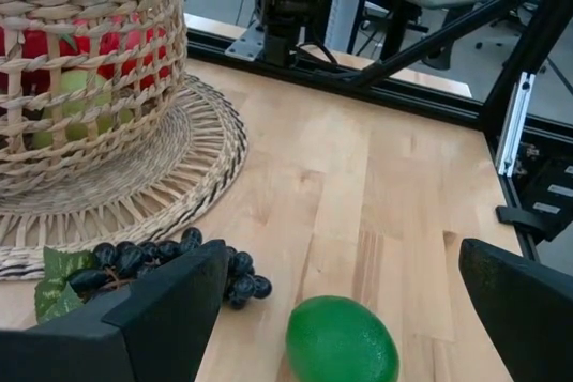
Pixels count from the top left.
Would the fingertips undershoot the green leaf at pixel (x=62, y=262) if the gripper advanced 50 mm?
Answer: yes
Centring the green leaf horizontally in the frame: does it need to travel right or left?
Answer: right
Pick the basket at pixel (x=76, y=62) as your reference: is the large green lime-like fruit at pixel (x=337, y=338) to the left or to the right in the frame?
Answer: right
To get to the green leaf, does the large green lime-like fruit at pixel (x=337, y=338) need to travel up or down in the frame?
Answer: up
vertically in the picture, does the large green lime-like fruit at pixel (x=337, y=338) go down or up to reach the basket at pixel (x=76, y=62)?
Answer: up
